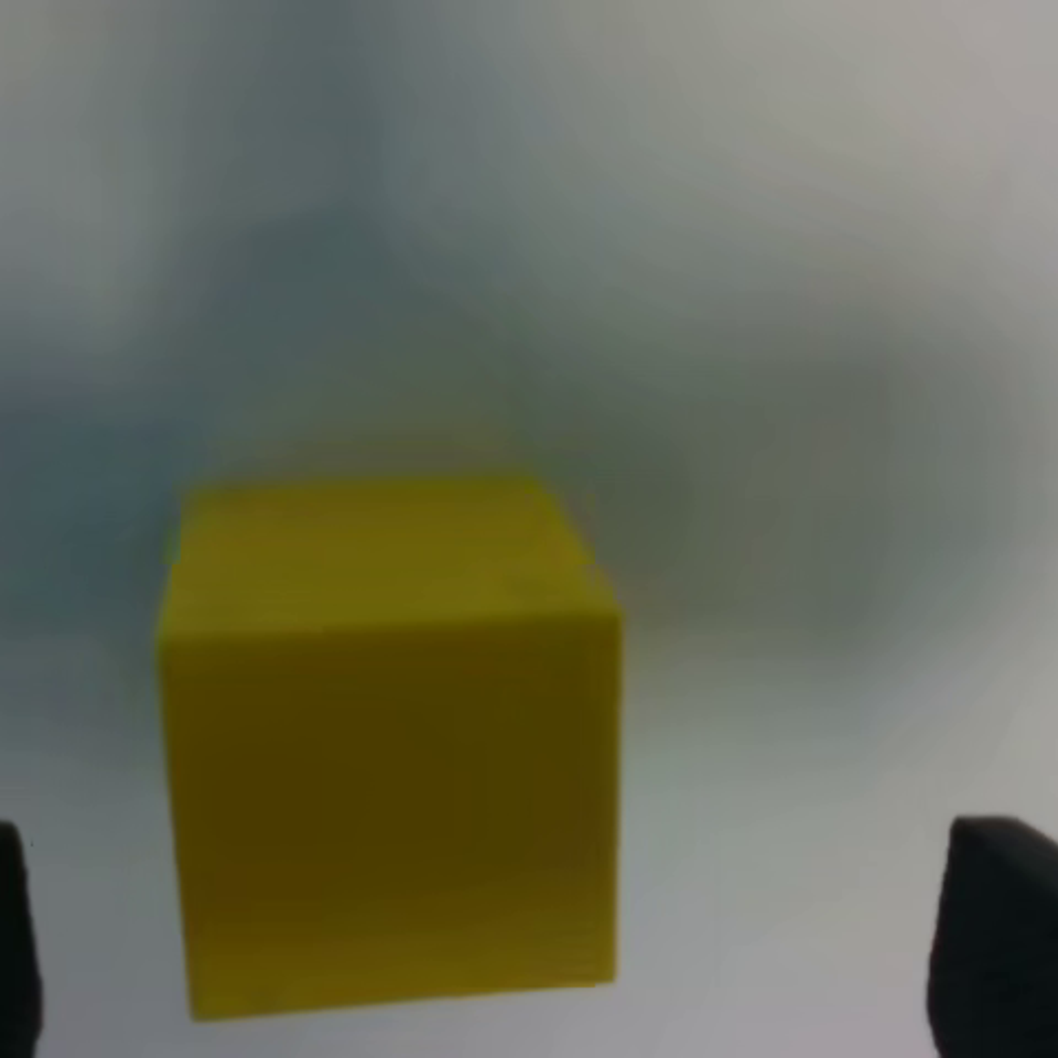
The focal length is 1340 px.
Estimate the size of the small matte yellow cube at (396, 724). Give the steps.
Physical span: about 5.4 cm
Edges: (375, 480), (420, 996)
Apparent span = sqrt((420 - 375)^2 + (996 - 480)^2) = 518 px
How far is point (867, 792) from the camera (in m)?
0.167
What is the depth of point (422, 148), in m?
0.139
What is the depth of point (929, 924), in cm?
17.5
